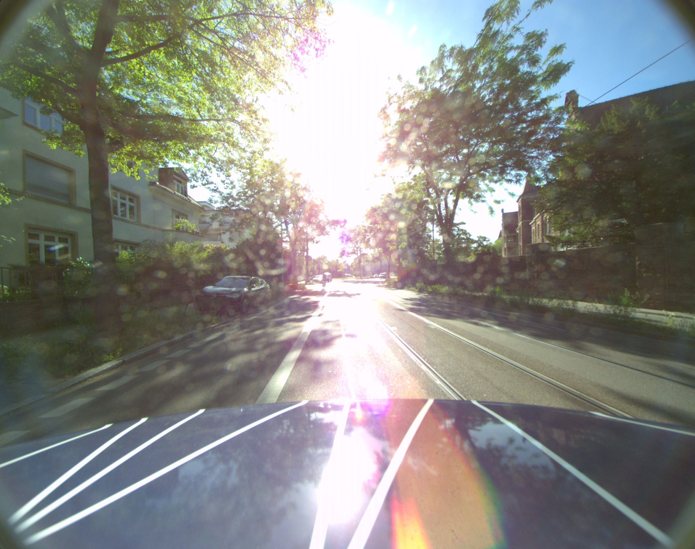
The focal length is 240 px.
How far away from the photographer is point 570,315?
761 cm

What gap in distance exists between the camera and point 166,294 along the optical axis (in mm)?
11732

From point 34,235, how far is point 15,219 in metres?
0.96

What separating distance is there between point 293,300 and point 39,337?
10821mm

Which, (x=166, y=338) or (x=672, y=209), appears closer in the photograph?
(x=166, y=338)

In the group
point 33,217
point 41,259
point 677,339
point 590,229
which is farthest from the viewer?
point 590,229

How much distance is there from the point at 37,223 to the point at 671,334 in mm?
21624

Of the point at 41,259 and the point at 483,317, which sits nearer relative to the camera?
the point at 483,317

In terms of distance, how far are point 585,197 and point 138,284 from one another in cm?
2186

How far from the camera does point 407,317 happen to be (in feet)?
30.2

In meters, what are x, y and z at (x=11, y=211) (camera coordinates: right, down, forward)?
(-13.78, -2.69, 9.96)

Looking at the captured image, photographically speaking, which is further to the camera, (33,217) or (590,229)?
(590,229)

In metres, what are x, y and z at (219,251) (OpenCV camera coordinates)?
(-11.81, -2.37, 22.25)

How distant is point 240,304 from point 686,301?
48.5 feet

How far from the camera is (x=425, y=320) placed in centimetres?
876

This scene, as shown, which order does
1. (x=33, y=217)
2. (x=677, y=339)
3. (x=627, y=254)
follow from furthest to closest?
(x=33, y=217)
(x=627, y=254)
(x=677, y=339)

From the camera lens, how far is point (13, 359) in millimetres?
4147

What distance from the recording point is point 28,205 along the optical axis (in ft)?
34.6

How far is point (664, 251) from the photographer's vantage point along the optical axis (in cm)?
769

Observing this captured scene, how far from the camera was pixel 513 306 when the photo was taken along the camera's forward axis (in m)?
9.63

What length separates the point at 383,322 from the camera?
843 cm

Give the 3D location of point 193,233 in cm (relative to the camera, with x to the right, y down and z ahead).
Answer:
(-1303, -366, 2046)

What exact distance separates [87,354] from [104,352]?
23 cm
